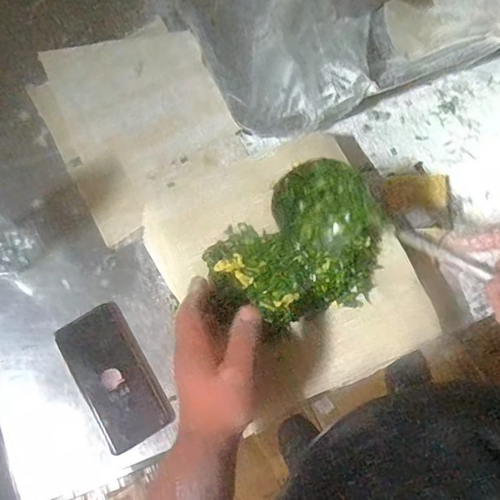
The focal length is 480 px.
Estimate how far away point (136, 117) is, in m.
0.654
